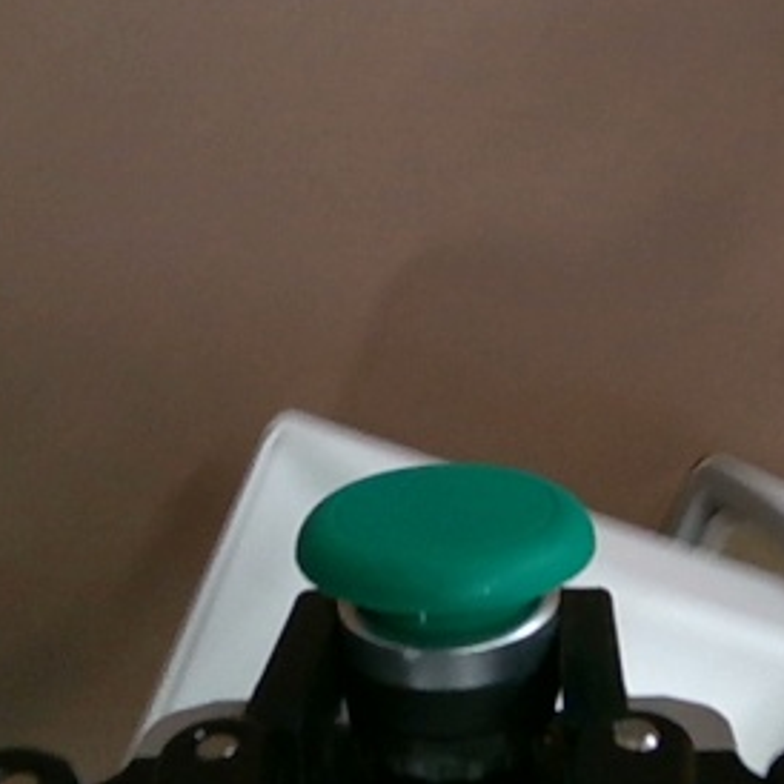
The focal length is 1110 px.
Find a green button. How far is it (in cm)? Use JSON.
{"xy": [444, 553], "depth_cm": 13.7}
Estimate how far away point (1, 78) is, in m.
0.318
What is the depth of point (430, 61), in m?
0.348
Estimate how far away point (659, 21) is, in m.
0.364
